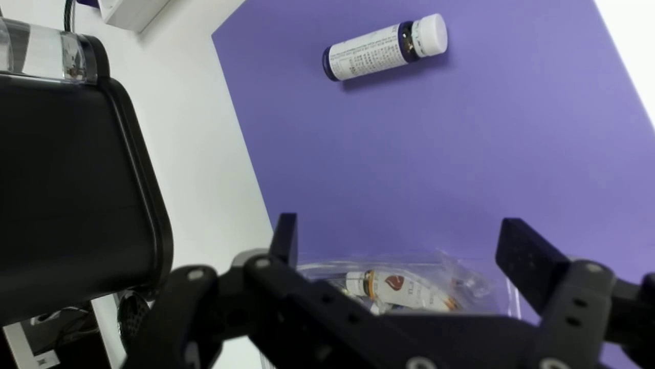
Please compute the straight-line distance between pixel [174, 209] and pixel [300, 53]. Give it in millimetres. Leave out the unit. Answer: 241
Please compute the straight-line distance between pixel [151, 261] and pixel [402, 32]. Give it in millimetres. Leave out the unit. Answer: 371
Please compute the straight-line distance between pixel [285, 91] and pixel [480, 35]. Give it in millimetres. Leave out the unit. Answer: 157
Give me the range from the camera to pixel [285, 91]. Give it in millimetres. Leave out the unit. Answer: 316
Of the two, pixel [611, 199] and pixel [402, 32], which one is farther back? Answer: pixel [402, 32]
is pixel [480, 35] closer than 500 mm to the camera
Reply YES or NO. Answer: YES
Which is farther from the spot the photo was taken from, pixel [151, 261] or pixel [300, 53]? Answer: pixel [151, 261]
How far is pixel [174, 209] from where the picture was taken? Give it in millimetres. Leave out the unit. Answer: 431
